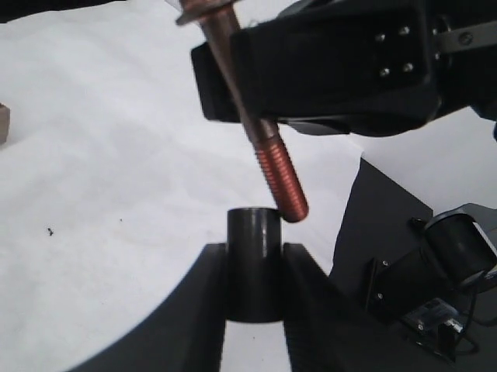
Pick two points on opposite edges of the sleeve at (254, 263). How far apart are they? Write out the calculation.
Physical span ≈ 3.1 cm
Endpoints: (254, 208), (254, 322)
Span in the image = 322 - 208 = 114 px
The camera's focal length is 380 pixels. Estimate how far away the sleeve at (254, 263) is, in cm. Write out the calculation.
Depth = focal length × physical span / span in the image = 380 × 3.1 / 114 = 10.3 cm
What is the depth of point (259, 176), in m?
0.603
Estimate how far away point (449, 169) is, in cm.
74.9
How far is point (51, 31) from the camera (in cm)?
59.9
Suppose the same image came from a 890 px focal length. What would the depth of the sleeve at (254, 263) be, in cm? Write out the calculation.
Depth = focal length × physical span / span in the image = 890 × 3.1 / 114 = 24.2 cm
